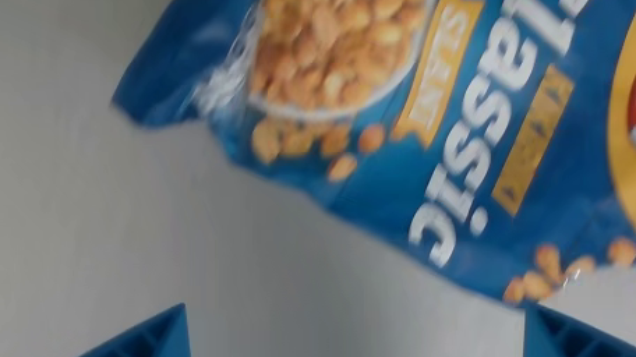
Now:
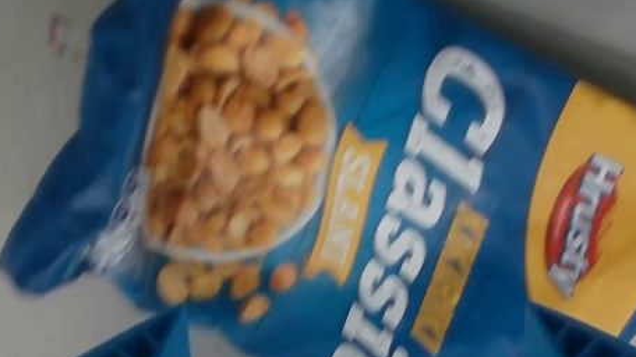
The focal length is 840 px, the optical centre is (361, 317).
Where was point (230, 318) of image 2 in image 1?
[318, 176]
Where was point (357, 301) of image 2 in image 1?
[441, 163]
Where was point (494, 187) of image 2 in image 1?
[582, 51]
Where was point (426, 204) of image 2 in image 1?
[516, 65]
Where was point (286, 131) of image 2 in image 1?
out of view
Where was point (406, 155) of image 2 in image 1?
[502, 14]
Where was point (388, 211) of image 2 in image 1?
[479, 72]
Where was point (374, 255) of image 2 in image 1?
[461, 118]
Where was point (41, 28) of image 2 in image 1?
out of view
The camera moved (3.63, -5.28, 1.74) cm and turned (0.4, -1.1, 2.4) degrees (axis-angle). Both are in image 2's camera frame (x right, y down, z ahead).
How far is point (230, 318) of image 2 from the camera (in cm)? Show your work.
In image 1: (318, 176)
Lens distortion: small
Corrected for the turn = (318, 176) rotated by (-0.4, 1.1, -2.4) degrees = (328, 184)
Disparity in y = 184 - 318 = -134 px
Pixels from centre = 184 - 317 = -133 px
Depth = (focal length * move down - pixels from centre * move ahead) / disparity = (840 * (-5.28) - (-133) * 1.74) / (-134) = (-4435.2 - (-231.42)) / (-134) = -4203.78 / (-134) = 31.4 cm
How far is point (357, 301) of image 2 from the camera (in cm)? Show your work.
In image 1: (441, 163)
Lens distortion: small
Corrected for the turn = (441, 163) rotated by (-0.4, 1.1, -2.4) degrees = (451, 165)
Disparity in y = 165 - 301 = -136 px
Pixels from centre = 165 - 317 = -152 px
Depth = (focal length * move down - pixels from centre * move ahead) / disparity = (840 * (-5.28) - (-152) * 1.74) / (-136) = (-4435.2 - (-264.48)) / (-136) = -4170.72 / (-136) = 30.7 cm
